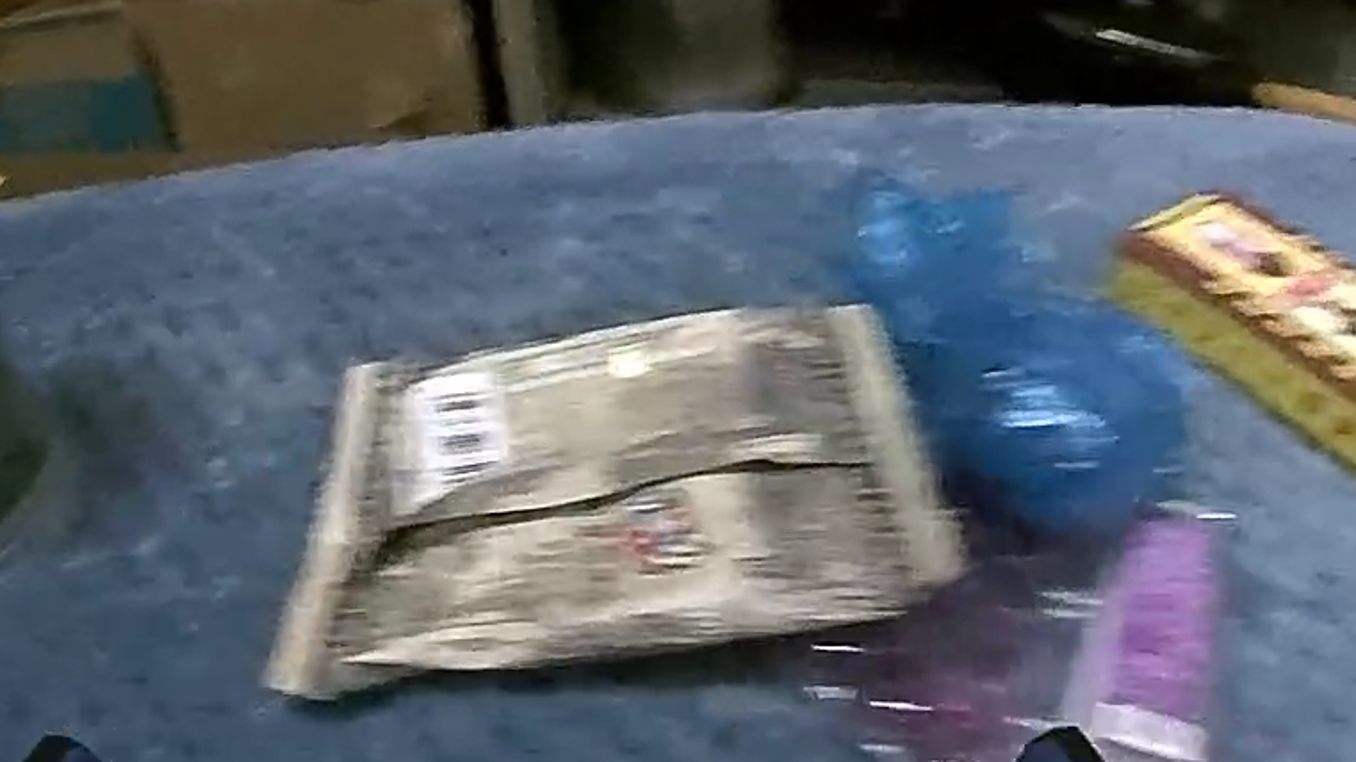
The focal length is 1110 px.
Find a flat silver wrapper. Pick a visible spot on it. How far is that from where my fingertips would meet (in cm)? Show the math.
Where the fingertips would meet: pixel (551, 727), depth ≈ 13.1 cm
Flat silver wrapper: pixel (617, 497), depth ≈ 20.7 cm
Forward = object depth − fingertip depth = 20.7 − 13.1 = 7.6 cm
Right of the fingertips ≈ 1.2 cm
Down from the fingertips ≈ -2.4 cm
Total distance = √(forward² + right² + down²) = √(7.6² + 1.2² + (-2.4)²) = 8.1 cm
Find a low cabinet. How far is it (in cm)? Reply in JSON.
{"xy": [982, 0], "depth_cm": 77.0}
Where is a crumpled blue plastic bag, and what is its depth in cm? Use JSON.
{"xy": [1016, 374], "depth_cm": 18.0}
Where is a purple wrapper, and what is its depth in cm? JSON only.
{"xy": [1143, 643], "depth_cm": 17.6}
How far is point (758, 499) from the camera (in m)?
0.196
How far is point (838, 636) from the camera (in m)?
0.192
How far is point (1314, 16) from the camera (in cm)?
66.4
